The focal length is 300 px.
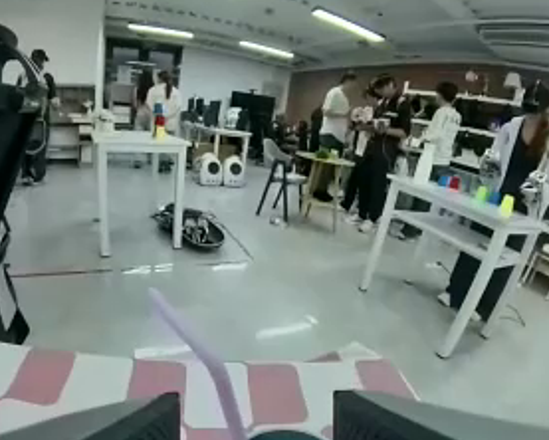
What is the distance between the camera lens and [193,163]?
434.9cm

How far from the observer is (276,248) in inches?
91.35

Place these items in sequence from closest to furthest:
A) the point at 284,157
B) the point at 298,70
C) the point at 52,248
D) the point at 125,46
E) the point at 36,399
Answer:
the point at 36,399 → the point at 52,248 → the point at 284,157 → the point at 125,46 → the point at 298,70

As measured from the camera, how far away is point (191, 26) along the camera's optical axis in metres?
4.832

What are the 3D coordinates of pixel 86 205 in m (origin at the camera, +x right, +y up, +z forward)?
(-1.771, 0.169, 2.515)

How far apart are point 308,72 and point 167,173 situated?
3.511 metres

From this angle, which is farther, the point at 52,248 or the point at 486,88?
the point at 486,88

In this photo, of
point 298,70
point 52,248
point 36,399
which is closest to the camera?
point 36,399

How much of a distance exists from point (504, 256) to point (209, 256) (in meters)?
1.741

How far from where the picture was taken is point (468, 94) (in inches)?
135.35

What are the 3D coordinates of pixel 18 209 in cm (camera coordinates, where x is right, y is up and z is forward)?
(-230.2, 14.7, 217.1)

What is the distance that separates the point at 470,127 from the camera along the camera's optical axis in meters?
3.411

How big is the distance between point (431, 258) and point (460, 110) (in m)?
2.213

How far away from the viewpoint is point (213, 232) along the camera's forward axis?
218.0cm

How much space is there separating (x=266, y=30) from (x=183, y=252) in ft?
16.650

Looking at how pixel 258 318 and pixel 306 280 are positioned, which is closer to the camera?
pixel 258 318

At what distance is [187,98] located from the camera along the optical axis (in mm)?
5398

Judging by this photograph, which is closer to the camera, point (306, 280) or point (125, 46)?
point (306, 280)

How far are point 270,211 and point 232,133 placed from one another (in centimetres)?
179.8

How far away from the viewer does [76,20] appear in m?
3.398

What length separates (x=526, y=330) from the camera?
5.612 ft

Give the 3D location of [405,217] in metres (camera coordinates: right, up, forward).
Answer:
(0.773, 0.026, 1.705)

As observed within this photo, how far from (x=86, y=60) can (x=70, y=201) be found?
257.4 centimetres
